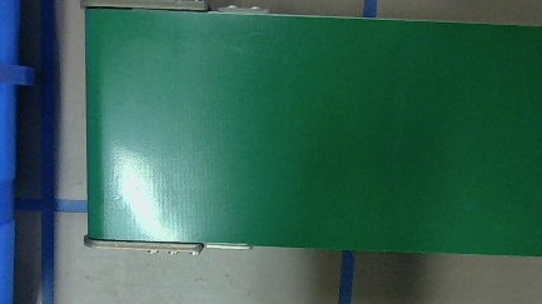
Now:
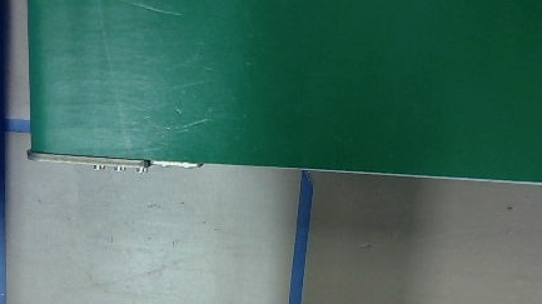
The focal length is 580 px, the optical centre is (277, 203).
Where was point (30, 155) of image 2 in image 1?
[87, 242]
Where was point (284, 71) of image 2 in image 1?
[333, 158]
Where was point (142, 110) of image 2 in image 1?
[195, 198]
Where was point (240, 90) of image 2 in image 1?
[291, 176]
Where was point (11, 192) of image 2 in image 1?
[60, 269]
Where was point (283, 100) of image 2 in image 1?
[332, 185]
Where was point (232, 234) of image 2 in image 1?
out of view
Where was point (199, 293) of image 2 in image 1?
out of view
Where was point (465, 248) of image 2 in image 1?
out of view
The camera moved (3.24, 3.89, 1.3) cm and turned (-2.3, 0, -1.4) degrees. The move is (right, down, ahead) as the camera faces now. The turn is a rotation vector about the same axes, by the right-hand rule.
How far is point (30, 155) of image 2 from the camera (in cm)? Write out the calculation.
Same point in image 1: (87, 242)
Lens distortion: small
With the camera's turn undone = (87, 242) rotated by (2.3, 0, 1.4) degrees = (87, 214)
Shift in y = 214 - 155 = 59 px
Pixels from centre = 214 - 203 = 11 px
Depth = (focal length * move down - pixels from centre * move ahead) / shift = (580 * 3.89 - 11 * 1.3) / 59 = (2256.2 - 14.3) / 59 = 2241.9 / 59 = 38.0 cm
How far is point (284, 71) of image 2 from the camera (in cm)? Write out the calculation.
Same point in image 1: (333, 158)
Lens distortion: small
With the camera's turn undone = (333, 158) rotated by (2.3, 0, 1.4) degrees = (335, 136)
Shift in y = 136 - 71 = 65 px
Pixels from centre = 136 - 203 = -67 px
Depth = (focal length * move down - pixels from centre * move ahead) / shift = (580 * 3.89 - (-67) * 1.3) / 65 = (2256.2 - (-87.1)) / 65 = 2343.3 / 65 = 36.1 cm
